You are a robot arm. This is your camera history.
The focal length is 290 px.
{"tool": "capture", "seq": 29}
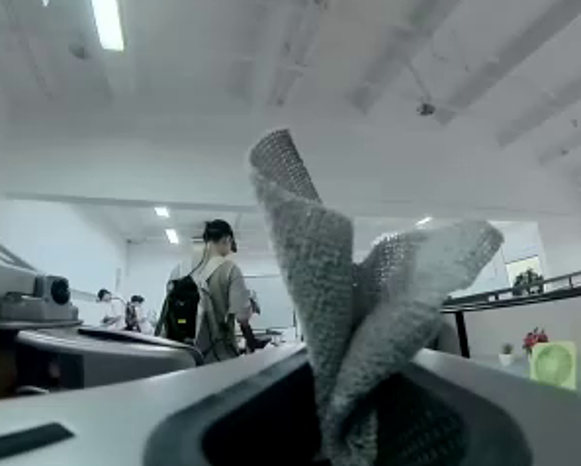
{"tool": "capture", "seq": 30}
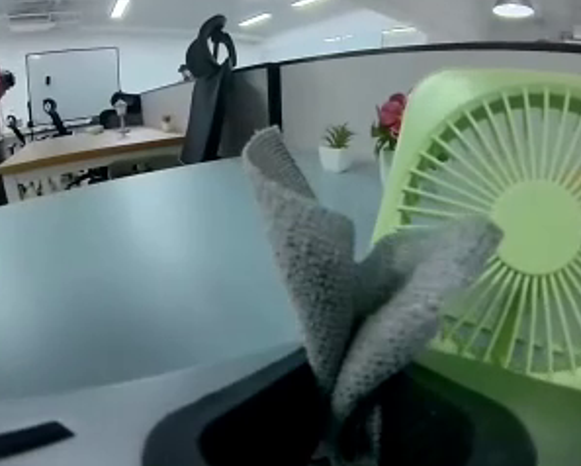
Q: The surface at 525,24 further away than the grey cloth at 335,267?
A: yep
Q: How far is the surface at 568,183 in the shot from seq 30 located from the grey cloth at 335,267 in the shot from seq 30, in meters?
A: 0.09 m
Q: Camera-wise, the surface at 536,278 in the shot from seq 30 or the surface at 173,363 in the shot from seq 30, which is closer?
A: the surface at 536,278 in the shot from seq 30
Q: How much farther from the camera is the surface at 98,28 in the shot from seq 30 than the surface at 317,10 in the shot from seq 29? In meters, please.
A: 1.89 m
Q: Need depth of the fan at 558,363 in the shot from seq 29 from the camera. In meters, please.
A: 0.56 m
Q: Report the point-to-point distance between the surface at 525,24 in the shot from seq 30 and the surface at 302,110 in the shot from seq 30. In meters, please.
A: 6.21 m
